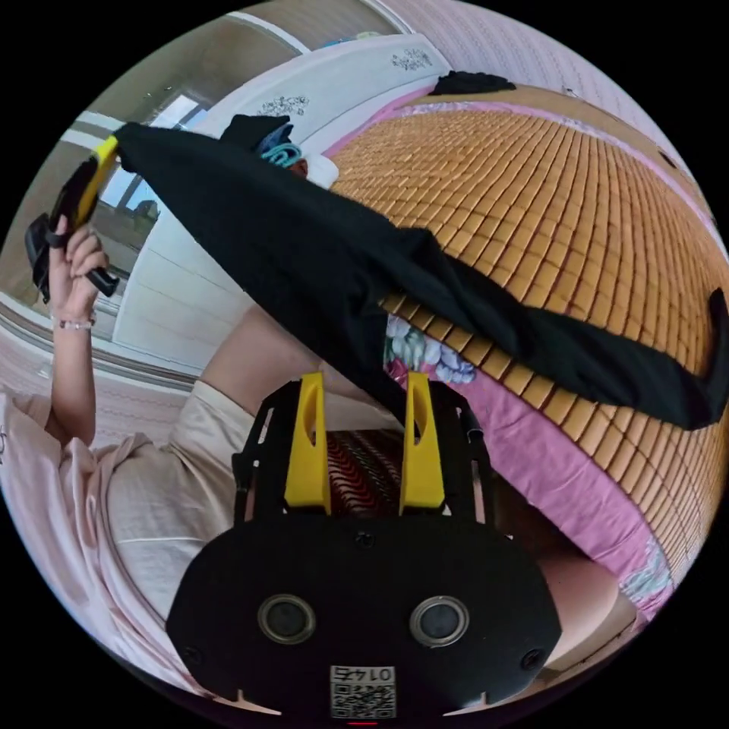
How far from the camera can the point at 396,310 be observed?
0.800ft

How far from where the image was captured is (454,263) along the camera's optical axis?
0.205m

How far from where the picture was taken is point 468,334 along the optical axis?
19.6 cm

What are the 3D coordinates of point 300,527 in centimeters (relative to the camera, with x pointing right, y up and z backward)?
(-1.7, -4.0, -4.6)

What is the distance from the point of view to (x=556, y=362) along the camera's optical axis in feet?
0.444

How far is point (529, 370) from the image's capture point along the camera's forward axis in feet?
0.517

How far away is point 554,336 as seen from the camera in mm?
137

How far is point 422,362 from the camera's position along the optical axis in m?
0.221

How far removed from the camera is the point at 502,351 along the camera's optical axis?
17.6 cm

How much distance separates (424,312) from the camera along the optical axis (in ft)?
0.722

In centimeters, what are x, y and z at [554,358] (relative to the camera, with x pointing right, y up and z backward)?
(15.7, 1.2, -13.6)

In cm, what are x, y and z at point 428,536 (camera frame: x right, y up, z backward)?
(1.6, -4.1, -4.4)
